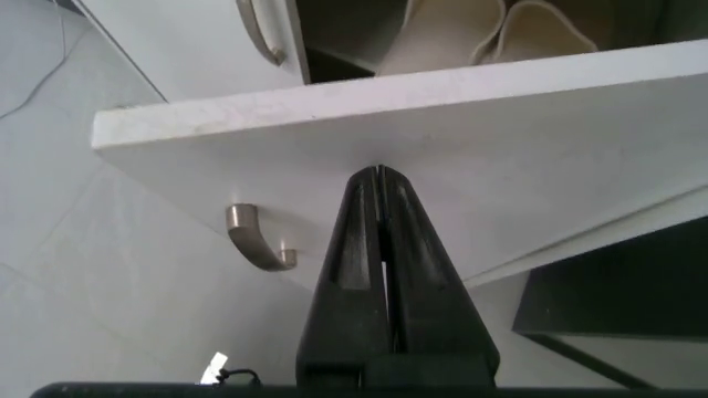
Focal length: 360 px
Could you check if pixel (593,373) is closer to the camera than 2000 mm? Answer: yes
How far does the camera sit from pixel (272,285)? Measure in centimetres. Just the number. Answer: 86.6
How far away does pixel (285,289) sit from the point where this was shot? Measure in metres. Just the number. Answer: 0.863
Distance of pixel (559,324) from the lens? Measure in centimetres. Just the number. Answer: 66.6
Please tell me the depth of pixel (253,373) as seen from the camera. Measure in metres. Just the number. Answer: 0.810
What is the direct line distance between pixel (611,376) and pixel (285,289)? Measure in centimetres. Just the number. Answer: 77.2
